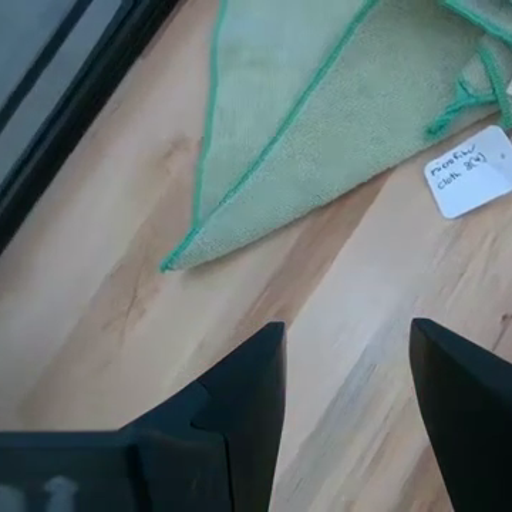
[request] which way to nudge the arm for the paper tag, left or right
[reply] right
[request] Estimate how much forward motion is left before the fingertips draw level with the paper tag.
[reply] 16.6 centimetres
[request] Which vertical adjustment, up or down in the camera picture, aims the jaws straight at the paper tag?
[reply] up
